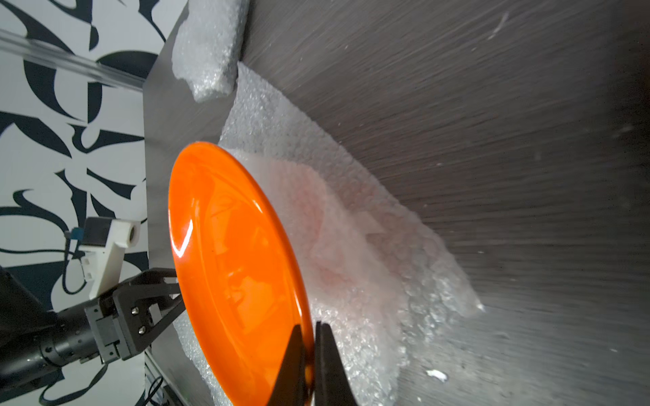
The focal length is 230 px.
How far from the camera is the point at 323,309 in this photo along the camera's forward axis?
0.615ft

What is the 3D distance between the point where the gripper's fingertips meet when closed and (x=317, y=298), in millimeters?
98

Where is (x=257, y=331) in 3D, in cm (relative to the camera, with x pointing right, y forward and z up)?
(-4.0, 15.3, -8.1)

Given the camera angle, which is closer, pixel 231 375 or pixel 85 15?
pixel 231 375

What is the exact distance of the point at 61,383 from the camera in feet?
1.854

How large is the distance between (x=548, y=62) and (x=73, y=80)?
0.938 metres

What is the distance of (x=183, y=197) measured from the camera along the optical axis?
0.167 metres

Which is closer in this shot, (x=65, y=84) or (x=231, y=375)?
(x=231, y=375)

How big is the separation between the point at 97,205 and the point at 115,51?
0.387 meters

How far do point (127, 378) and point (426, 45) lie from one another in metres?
0.982

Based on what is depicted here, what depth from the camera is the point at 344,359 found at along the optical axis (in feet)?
0.578

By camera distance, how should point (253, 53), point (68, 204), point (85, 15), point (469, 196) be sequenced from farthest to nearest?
point (68, 204) → point (85, 15) → point (253, 53) → point (469, 196)

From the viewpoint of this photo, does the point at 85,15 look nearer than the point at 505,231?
No

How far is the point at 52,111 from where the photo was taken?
57.6cm

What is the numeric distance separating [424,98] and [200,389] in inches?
19.92

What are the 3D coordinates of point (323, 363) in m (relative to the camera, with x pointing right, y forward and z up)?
(0.002, 0.072, -0.047)

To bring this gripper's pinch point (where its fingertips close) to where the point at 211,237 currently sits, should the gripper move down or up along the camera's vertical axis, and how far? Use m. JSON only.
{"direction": "up", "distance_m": 0.027}

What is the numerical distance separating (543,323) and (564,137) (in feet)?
0.274

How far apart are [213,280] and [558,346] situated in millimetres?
208

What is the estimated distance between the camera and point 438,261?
14.3 centimetres

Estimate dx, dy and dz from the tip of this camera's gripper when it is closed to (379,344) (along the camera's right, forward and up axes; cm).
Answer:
(4.3, 6.6, -4.3)

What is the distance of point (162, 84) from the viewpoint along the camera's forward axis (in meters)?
0.548

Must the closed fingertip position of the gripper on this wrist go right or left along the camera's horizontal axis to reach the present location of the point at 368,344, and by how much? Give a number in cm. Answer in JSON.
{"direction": "right", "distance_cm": 3.7}

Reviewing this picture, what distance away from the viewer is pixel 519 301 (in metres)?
0.117

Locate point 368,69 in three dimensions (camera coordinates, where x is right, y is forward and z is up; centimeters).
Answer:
(3.9, 17.7, 9.7)

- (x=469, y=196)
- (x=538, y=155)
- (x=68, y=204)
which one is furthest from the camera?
(x=68, y=204)

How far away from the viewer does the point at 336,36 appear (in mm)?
199
